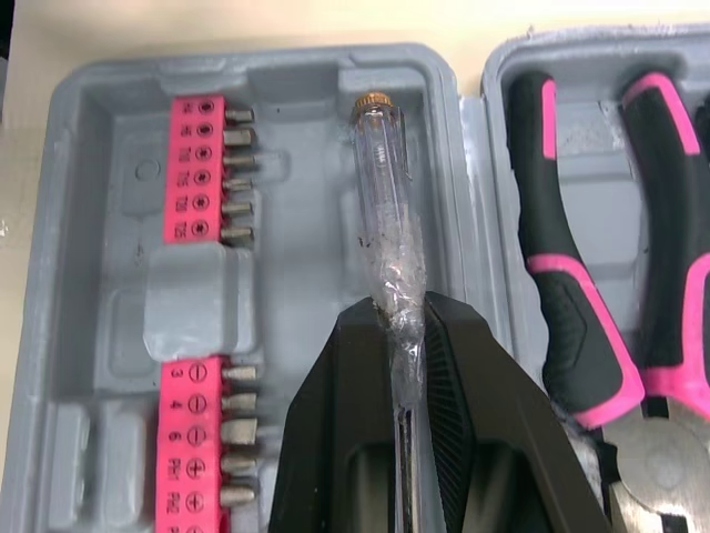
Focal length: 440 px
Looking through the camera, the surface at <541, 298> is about 113 mm away.
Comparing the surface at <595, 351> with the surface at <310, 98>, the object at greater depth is the surface at <310, 98>.
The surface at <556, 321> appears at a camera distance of 111 mm.
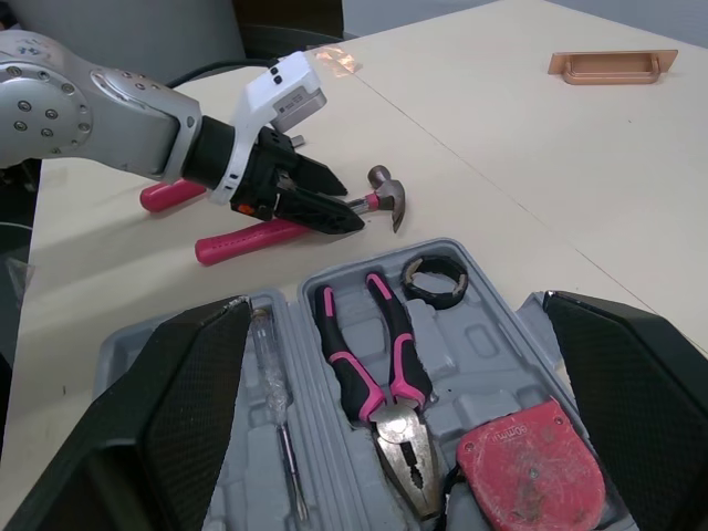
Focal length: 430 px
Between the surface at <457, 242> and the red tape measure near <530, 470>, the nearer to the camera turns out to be the red tape measure near <530, 470>.
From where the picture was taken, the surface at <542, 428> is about 206 mm away.
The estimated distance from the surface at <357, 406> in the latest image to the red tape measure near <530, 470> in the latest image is 86 mm.
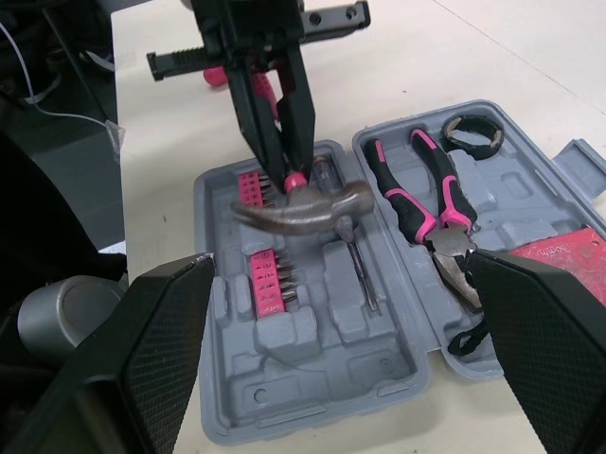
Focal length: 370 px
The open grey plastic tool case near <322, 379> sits 191 mm from the camera.
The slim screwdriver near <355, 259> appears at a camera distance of 229 mm.
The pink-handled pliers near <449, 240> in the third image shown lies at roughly 225 mm from the camera.
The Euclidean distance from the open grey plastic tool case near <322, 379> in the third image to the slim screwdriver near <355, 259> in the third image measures 73 mm.
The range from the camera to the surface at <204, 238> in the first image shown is 119 mm.
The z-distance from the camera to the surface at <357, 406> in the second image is 225 mm.
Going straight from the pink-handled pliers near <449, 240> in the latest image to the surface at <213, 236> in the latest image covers 156 mm.
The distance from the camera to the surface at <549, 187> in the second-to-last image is 369 mm.
